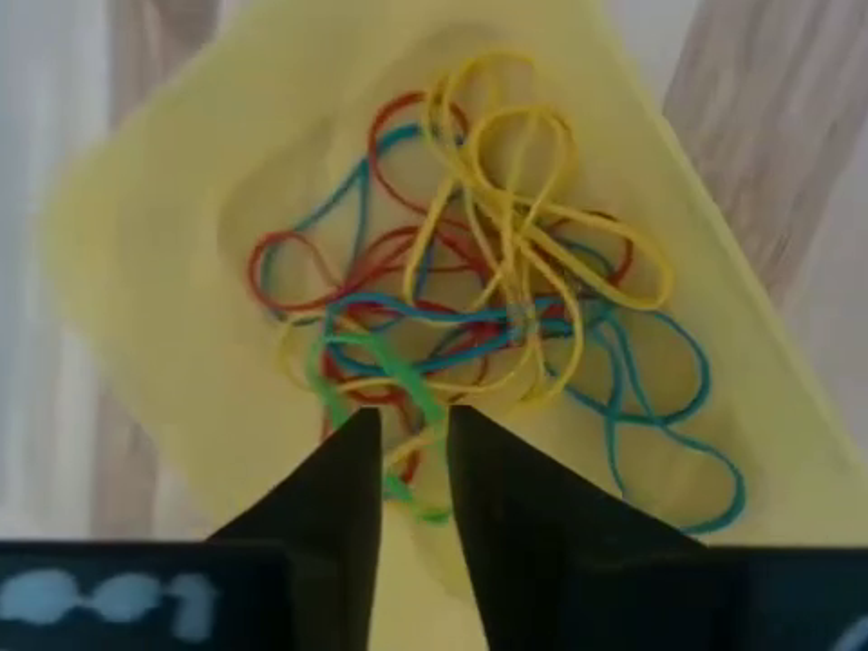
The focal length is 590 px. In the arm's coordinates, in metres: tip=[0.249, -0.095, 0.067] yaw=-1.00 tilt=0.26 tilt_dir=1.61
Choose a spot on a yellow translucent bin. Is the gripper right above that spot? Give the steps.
Yellow translucent bin: at (239, 147)
Going straight down, the gripper lands at: (453, 342)
Gap right in the picture ≈ -0.070 m
Gap up in the picture ≈ 0.059 m
Picture right, in the arm's axes = (cos(yaw), sin(yaw)) = (cos(-1.00), sin(-1.00)) = (0.540, -0.841)
Picture up, in the arm's axes = (-sin(yaw), cos(yaw)) = (0.841, 0.540)
Move = gap right × picture right + gap up × picture up = -0.070 × (0.540, -0.841) + 0.059 × (0.841, 0.540) = (0.012, 0.091) m
New position = tip + move = (0.249, -0.095) + (0.012, 0.091) = (0.261, -0.004) m
Distance to move = √(0.012² + 0.091²) = 0.092 m
Lined up (within 0.02 m)? 0.092 ≥ 0.02, so no
